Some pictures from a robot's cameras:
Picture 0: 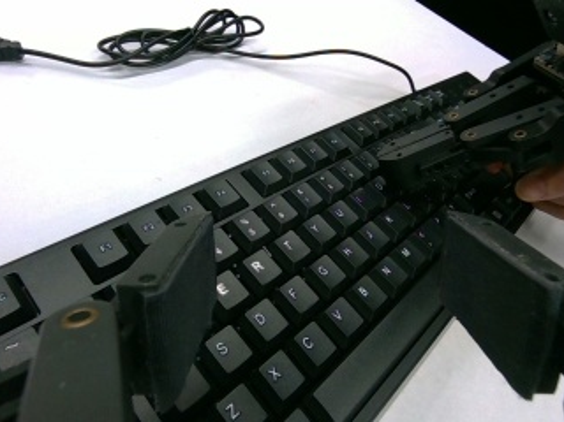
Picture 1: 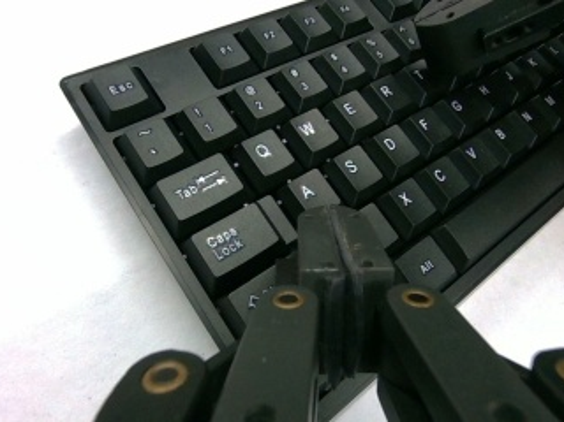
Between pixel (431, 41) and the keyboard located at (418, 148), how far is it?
4 centimeters
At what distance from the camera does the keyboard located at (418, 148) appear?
14 centimeters
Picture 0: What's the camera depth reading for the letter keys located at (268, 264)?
17 centimeters
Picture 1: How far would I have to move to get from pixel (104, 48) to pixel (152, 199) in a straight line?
8 centimeters
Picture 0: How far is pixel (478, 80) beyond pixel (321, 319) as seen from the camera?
22 centimeters
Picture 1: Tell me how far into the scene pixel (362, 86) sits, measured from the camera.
15 centimeters
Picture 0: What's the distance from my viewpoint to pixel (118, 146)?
22 centimeters
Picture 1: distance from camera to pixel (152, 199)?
11 centimeters
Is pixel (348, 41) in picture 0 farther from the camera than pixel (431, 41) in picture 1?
yes
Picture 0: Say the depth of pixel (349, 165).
22 centimeters
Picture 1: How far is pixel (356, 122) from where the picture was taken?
13 centimeters
